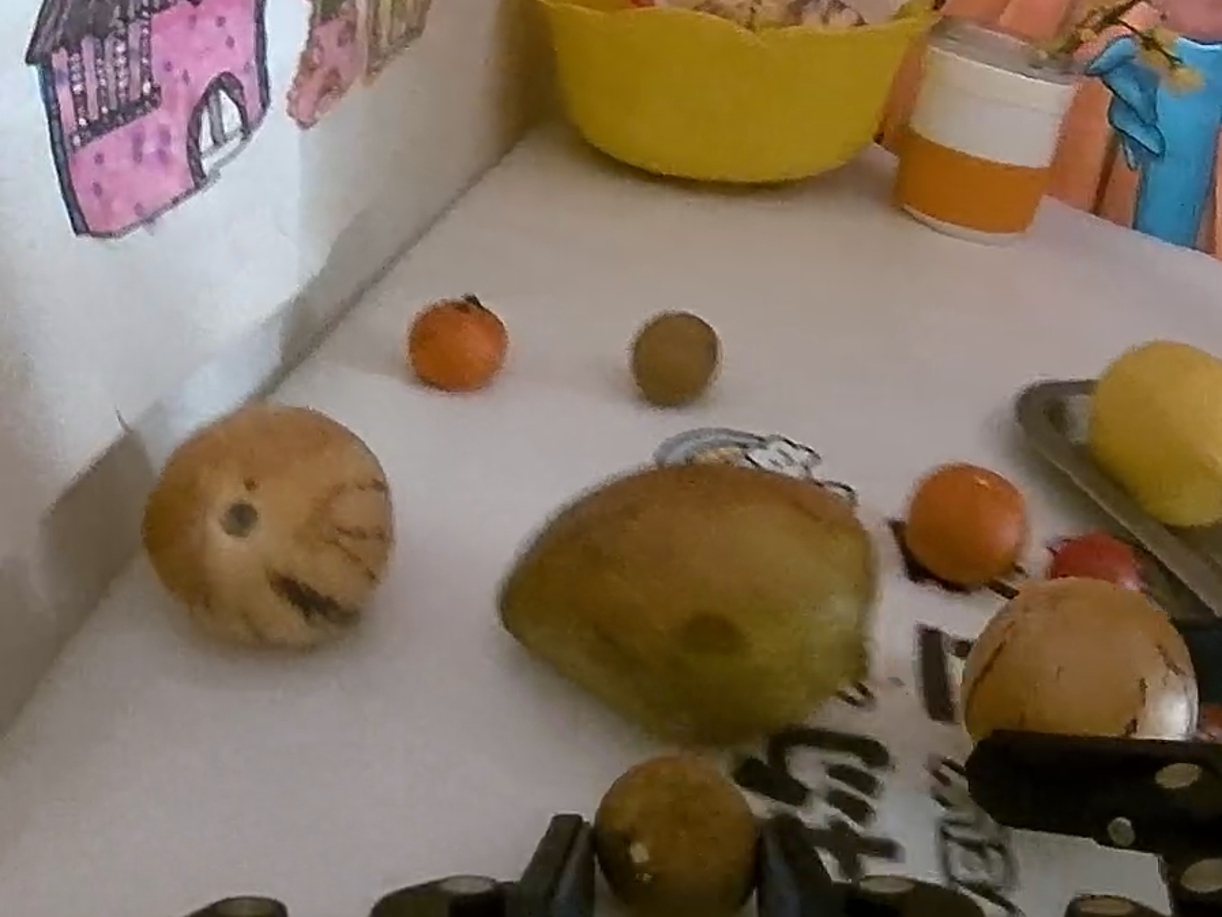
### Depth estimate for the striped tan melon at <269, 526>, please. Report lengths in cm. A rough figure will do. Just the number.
18

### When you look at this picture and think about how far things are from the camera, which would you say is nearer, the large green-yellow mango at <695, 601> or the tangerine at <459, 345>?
large green-yellow mango

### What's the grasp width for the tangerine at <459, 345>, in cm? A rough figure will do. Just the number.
3

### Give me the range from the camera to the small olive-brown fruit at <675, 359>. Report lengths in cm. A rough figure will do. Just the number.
29

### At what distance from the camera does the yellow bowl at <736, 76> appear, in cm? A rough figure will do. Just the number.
40

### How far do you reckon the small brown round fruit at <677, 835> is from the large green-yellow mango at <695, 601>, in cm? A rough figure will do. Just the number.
4

